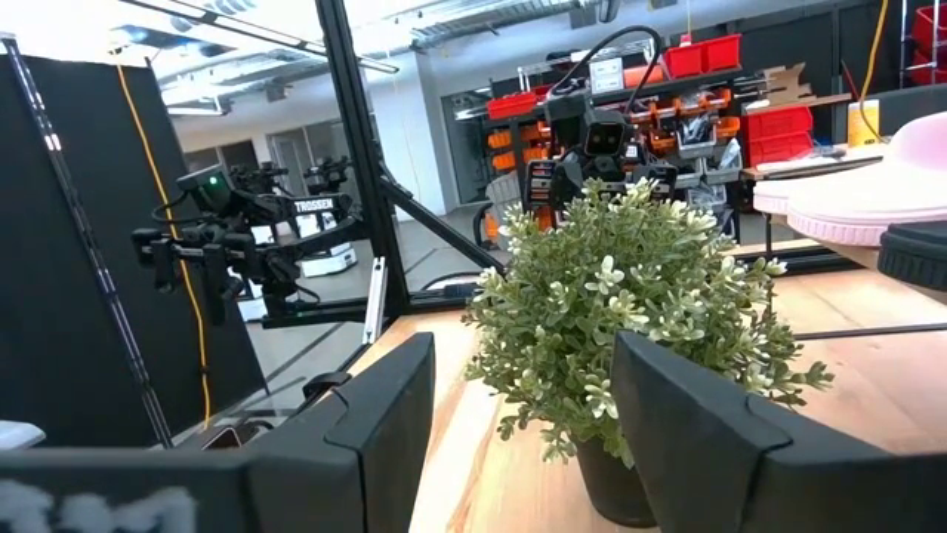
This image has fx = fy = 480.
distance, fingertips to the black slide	0.252m
